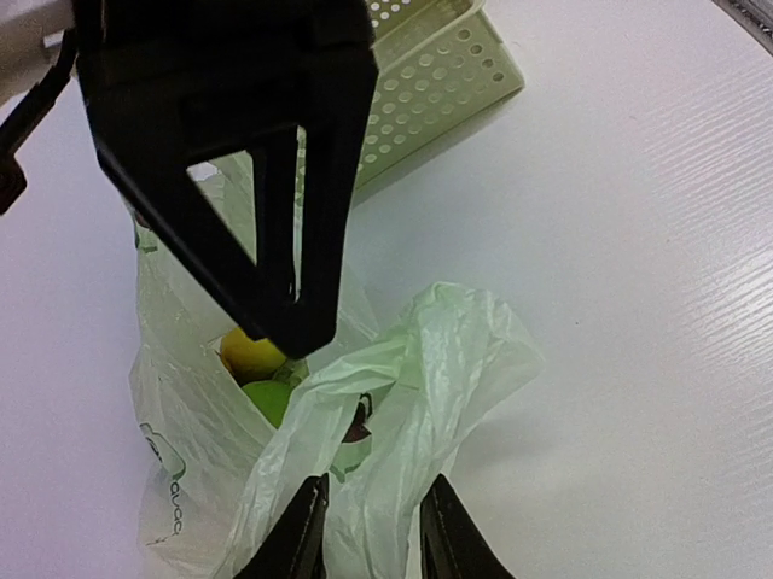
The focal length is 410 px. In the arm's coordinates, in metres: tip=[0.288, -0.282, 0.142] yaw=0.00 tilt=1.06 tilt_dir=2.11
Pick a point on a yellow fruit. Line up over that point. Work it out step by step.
Yellow fruit: at (250, 361)
Spot straight below the gripper: (554, 459)
Error right in the picture ≈ -0.208 m
Error up in the picture ≈ 0.076 m
Picture right, in the arm's axes = (cos(yaw), sin(yaw)) = (cos(0.00), sin(0.00)) = (1.000, 0.000)
Picture up, in the arm's axes = (-sin(yaw), cos(yaw)) = (0.000, 1.000)
Move = error right × picture right + error up × picture up = -0.208 × (1.000, 0.000) + 0.076 × (0.000, 1.000) = (-0.208, 0.076) m
Target = tip + move = (0.288, -0.282) + (-0.208, 0.076) = (0.080, -0.206) m
Length of the move = √((-0.208)² + 0.076²) = 0.221 m
Lined up to begin with (within 0.02 m)? 0.221 ≥ 0.02, so no
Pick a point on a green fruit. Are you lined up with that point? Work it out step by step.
Green fruit: at (269, 395)
Spot straight below the gripper: (554, 459)
Error right in the picture ≈ -0.180 m
Error up in the picture ≈ 0.048 m
Picture right, in the arm's axes = (cos(yaw), sin(yaw)) = (cos(0.00), sin(0.00)) = (1.000, 0.000)
Picture up, in the arm's axes = (-sin(yaw), cos(yaw)) = (0.000, 1.000)
Move = error right × picture right + error up × picture up = -0.180 × (1.000, 0.000) + 0.048 × (0.000, 1.000) = (-0.180, 0.048) m
Target = tip + move = (0.288, -0.282) + (-0.180, 0.048) = (0.108, -0.234) m
Length of the move = √((-0.180)² + 0.048²) = 0.186 m
Lined up (within 0.02 m)? 0.186 ≥ 0.02, so no
